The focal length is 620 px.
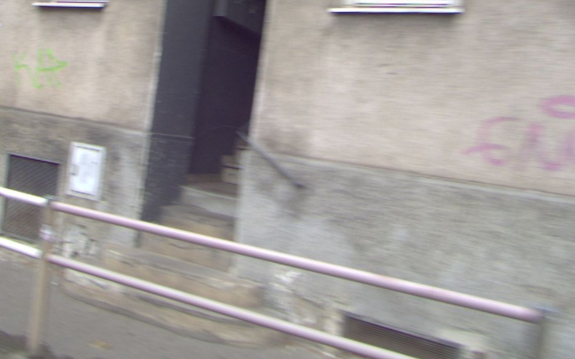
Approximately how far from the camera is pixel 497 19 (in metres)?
3.93

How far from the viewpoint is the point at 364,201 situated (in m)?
4.25

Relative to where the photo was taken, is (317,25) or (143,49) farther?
(143,49)

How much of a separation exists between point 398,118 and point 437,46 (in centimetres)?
50

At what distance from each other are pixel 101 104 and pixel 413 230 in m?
2.80

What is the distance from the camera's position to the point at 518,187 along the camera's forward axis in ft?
12.8

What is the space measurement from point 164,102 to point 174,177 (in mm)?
680

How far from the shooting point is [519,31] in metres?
3.87

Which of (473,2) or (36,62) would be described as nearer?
(473,2)

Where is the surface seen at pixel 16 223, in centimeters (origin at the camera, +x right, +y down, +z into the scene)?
(-254, 41, 562)

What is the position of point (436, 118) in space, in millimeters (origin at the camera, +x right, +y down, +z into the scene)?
(940, -382, 4096)

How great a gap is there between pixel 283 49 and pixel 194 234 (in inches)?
66.8

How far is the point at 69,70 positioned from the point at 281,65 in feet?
6.94

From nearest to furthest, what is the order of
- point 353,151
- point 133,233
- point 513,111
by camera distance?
point 513,111, point 353,151, point 133,233

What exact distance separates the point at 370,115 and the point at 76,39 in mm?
2801

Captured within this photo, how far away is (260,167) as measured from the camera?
15.0ft

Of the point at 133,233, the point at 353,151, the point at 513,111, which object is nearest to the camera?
the point at 513,111

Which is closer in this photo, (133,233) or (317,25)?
(317,25)

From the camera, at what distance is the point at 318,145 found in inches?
174

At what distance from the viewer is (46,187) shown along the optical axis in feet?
19.1

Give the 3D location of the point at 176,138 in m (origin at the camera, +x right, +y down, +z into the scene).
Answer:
(-0.98, -0.35, 5.35)

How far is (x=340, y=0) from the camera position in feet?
14.5

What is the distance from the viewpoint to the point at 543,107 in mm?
3831
